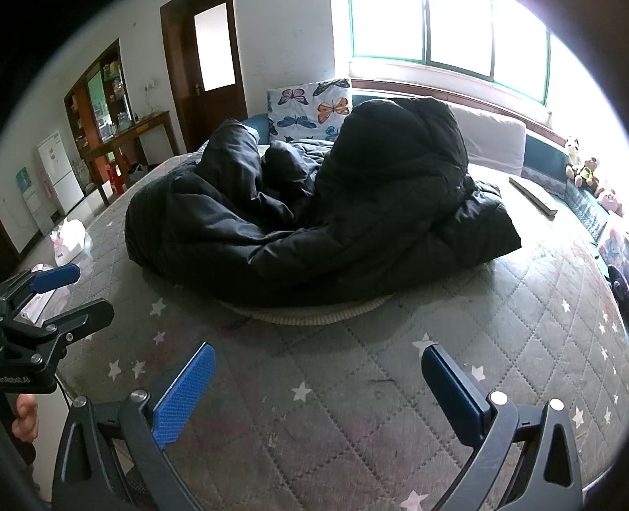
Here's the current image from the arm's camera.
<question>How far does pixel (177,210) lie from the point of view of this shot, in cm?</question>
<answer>Seen from the camera, pixel (177,210) lies at a depth of 19.5 cm.</answer>
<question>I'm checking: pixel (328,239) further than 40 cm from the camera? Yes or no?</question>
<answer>No.</answer>
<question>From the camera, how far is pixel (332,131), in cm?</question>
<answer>The camera sees pixel (332,131) at a depth of 140.5 cm.</answer>
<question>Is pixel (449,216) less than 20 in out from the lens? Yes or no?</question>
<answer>Yes.</answer>
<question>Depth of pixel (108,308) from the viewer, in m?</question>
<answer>The camera sees pixel (108,308) at a depth of 0.151 m.</answer>
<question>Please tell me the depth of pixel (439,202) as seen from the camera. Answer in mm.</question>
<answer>The camera sees pixel (439,202) at a depth of 188 mm.</answer>
